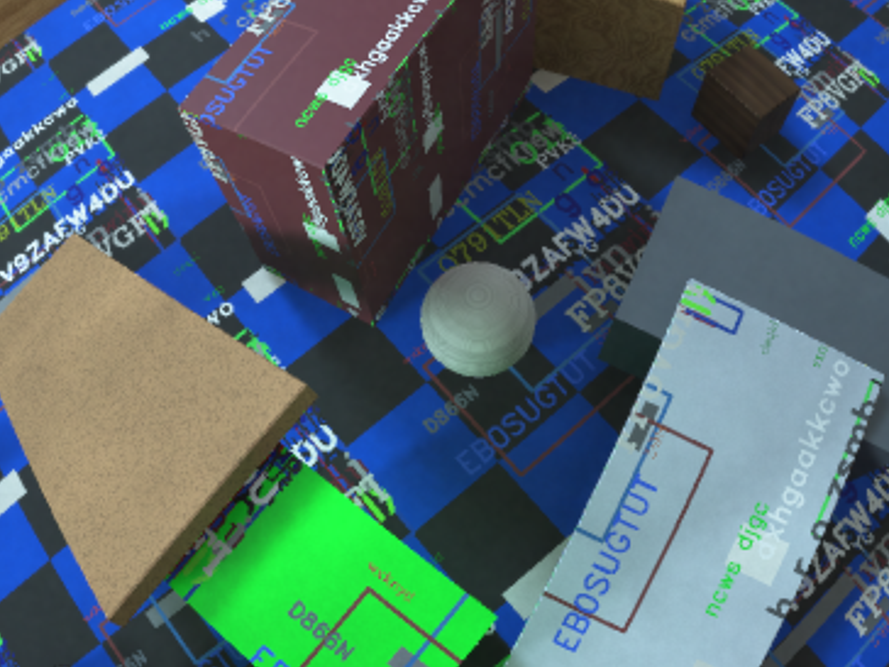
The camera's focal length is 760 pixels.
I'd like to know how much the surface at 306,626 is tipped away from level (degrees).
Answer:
0
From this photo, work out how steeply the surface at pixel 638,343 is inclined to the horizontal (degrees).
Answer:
89
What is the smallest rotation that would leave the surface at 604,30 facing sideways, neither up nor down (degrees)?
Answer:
0
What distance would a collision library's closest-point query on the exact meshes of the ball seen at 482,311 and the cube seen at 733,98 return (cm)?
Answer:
13.2
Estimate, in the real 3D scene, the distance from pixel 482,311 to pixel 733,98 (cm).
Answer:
15.7
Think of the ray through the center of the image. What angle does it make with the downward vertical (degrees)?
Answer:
22
